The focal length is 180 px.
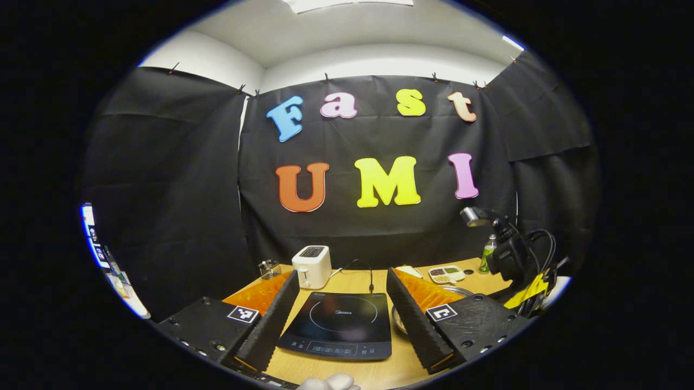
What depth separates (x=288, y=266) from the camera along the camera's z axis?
32.48 inches

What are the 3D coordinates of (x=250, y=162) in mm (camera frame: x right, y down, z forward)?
(-567, -240, 905)

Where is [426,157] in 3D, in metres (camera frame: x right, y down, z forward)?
(0.433, -0.241, 0.836)

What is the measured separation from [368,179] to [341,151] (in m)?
0.222

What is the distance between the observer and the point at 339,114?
904 millimetres

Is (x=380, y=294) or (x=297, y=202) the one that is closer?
(x=380, y=294)

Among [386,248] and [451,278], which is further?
[386,248]

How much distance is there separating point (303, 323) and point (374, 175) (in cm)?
78.5

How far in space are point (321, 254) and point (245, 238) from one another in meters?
0.537

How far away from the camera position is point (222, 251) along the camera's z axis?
719mm

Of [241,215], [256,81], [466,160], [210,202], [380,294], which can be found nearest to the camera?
[380,294]

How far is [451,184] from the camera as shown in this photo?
0.796 metres

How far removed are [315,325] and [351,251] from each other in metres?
0.541

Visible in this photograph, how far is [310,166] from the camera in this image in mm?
910

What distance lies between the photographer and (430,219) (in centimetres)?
81.5

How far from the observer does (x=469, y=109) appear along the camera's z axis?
78.4cm

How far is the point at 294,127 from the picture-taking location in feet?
3.022

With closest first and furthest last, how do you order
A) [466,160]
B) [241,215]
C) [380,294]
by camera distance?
[380,294] → [466,160] → [241,215]

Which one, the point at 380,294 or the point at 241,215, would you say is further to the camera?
the point at 241,215

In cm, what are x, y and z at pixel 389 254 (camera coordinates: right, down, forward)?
(22.7, 33.8, 83.4)

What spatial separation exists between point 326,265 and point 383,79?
4.169 feet

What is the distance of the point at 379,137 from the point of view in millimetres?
879

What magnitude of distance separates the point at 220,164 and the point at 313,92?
0.764 m
